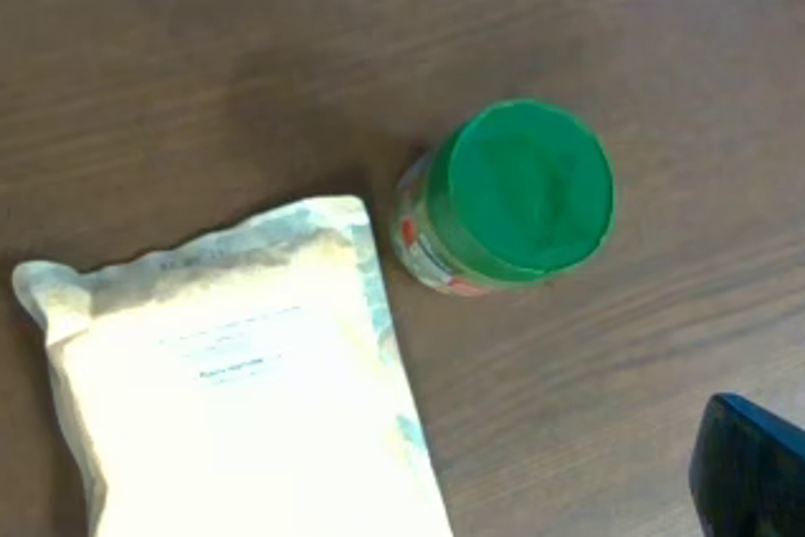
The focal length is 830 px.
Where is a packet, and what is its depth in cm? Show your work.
Location: (231, 386)
Edges: (82, 473), (410, 398)
Span in the image = √((410 − 82)² + (473 − 398)²) = 336 px
True span ≈ 13.4 cm
Distance from the camera = focal length × true span / span in the image = 830 × 13.4 / 336 = 33.1 cm
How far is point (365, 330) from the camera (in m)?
0.345
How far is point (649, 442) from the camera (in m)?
0.367
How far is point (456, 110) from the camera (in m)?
0.396
